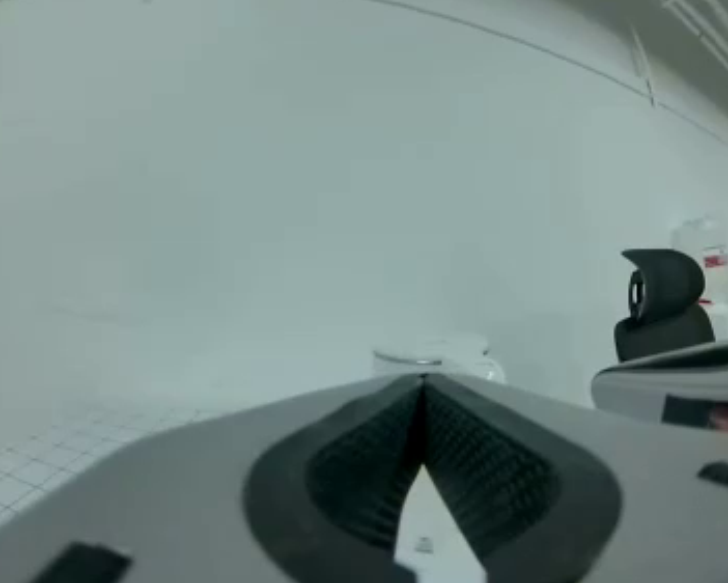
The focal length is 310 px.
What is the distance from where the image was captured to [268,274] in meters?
0.78

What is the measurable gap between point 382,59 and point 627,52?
159.2 cm

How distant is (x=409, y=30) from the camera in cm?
82.1

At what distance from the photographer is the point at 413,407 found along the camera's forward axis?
4.23 inches

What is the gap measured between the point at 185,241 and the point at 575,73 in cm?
162.2

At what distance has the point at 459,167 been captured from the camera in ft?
2.84

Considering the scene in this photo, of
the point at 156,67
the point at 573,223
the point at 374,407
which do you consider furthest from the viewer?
the point at 573,223

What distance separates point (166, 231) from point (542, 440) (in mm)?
869

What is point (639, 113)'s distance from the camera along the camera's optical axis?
3.473ft

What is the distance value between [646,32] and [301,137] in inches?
97.22

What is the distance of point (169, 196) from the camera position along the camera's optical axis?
2.382ft

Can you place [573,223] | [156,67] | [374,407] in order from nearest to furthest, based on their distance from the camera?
[374,407] → [156,67] → [573,223]

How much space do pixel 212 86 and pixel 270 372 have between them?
77.8 centimetres

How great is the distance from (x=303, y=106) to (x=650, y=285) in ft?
3.14

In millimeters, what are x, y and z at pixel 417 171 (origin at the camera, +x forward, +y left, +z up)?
(841, -150, 345)

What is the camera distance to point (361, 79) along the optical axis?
80.1 centimetres

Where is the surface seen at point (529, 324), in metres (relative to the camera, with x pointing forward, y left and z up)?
(0.926, -0.525, -0.123)

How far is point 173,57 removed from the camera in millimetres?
698

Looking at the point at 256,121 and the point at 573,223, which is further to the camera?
the point at 573,223

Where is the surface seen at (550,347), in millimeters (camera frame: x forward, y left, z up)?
(946, -613, -211)

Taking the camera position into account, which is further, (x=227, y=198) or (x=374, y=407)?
(x=227, y=198)

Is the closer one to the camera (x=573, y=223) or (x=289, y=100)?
(x=289, y=100)

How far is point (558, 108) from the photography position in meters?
0.94
